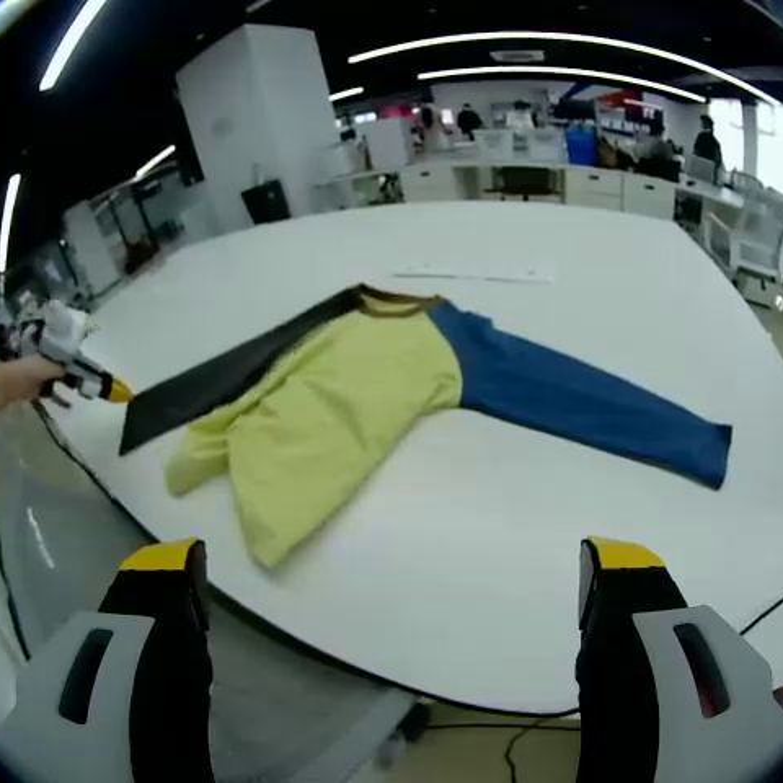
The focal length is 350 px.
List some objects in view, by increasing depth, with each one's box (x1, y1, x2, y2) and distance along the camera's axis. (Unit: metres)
- yellow and blue shirt: [165, 287, 731, 566], 0.337 m
- white cabinet: [623, 175, 677, 220], 1.522 m
- white cabinet: [564, 166, 623, 210], 1.682 m
- white cabinet: [400, 165, 465, 202], 2.142 m

